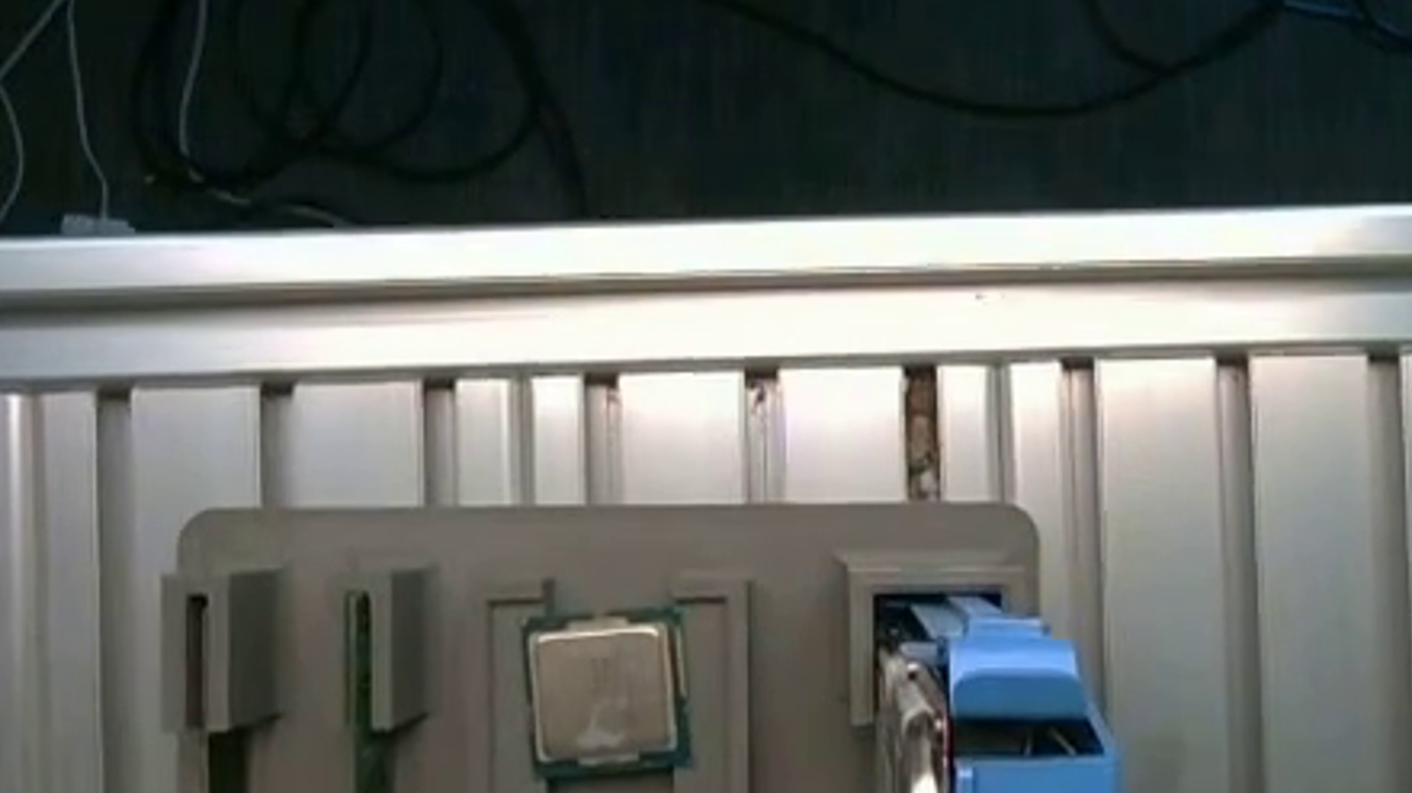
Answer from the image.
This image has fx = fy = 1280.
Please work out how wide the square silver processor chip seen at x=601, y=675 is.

roughly 0.033 meters

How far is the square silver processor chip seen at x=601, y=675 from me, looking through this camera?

roughly 0.293 meters

